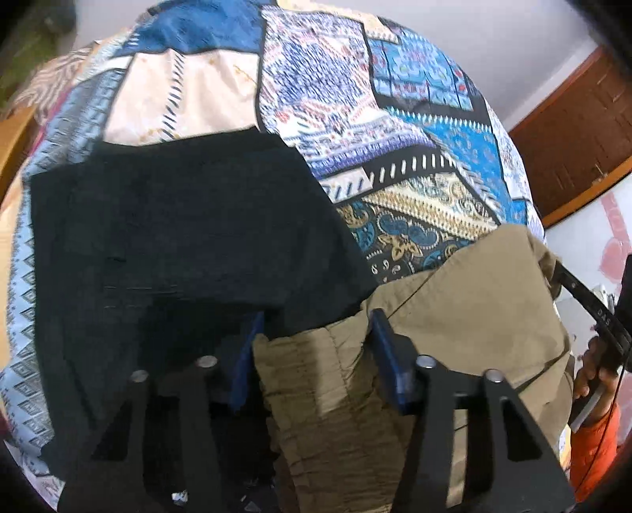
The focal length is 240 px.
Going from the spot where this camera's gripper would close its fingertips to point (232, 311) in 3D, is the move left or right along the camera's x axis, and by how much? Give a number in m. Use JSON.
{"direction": "left", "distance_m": 0.048}

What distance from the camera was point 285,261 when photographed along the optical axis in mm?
147

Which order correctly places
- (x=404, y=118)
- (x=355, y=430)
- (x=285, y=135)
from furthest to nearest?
(x=404, y=118) → (x=285, y=135) → (x=355, y=430)

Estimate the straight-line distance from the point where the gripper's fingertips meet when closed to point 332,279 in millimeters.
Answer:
25

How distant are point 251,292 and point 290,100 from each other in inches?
8.52

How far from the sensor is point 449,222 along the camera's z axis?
0.507 ft

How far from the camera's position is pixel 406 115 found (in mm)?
297

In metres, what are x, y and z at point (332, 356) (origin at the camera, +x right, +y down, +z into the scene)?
(0.008, 0.051, 0.113)

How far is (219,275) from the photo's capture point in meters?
0.14

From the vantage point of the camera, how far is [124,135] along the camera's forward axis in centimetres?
13.7

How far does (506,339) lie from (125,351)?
22.2cm

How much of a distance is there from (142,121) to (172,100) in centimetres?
4.3

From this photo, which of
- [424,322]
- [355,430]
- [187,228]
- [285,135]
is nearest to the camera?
[355,430]

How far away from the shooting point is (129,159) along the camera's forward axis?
5.34 inches

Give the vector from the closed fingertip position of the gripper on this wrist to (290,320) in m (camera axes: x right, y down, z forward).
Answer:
(-0.014, 0.003, 0.003)

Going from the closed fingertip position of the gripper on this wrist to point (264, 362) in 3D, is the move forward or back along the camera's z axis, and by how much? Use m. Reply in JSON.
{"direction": "back", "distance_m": 0.026}

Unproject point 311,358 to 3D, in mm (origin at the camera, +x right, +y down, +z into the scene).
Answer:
(-2, 51, 111)

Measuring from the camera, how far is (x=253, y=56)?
0.671ft

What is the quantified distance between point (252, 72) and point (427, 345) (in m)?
0.30

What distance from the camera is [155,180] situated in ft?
0.47

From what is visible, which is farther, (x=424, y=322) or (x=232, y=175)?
(x=232, y=175)

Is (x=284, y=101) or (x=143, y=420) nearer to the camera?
(x=143, y=420)

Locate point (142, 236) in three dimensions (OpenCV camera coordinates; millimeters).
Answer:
(-115, -12, 129)

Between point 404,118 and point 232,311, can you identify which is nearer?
point 232,311

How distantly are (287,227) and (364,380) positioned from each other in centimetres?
10.3

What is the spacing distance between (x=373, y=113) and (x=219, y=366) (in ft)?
0.87

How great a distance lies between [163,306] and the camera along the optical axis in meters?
0.12
